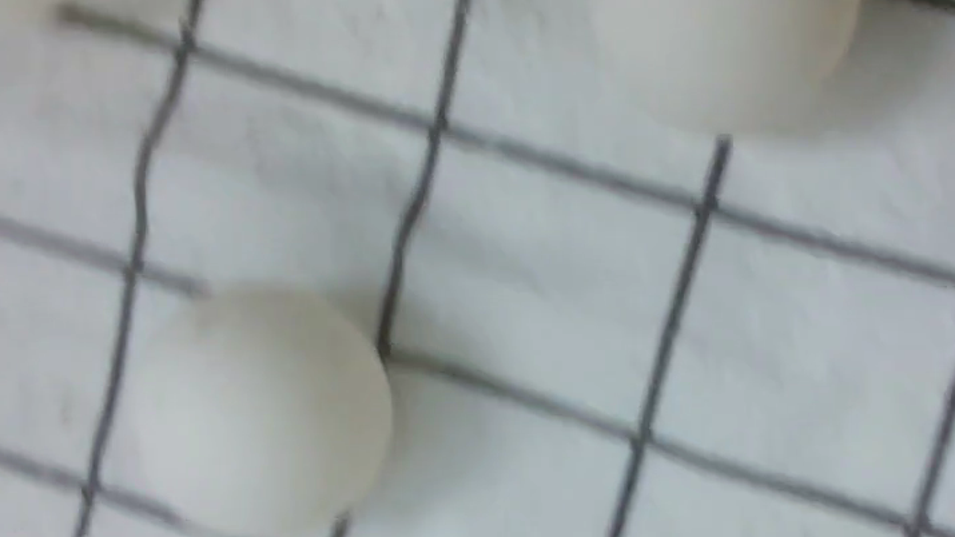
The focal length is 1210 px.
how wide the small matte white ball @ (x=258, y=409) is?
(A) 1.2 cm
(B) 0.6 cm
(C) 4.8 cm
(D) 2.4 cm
C
